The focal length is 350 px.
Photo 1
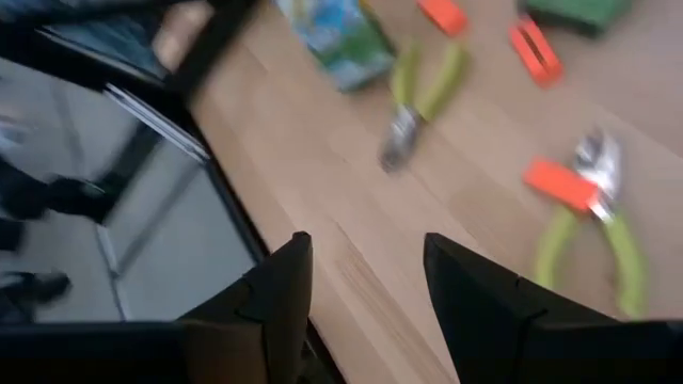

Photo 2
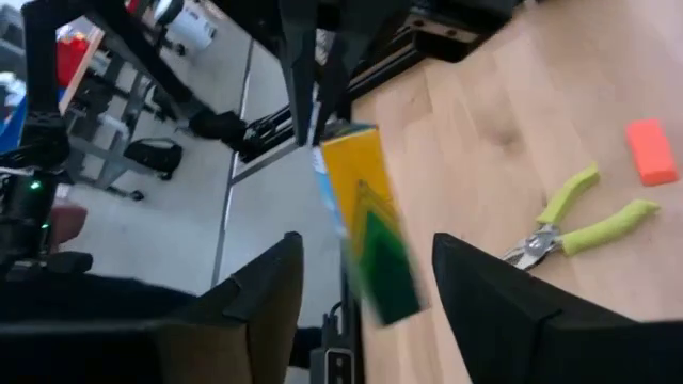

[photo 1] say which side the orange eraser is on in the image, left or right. right
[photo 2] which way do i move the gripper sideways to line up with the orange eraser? right
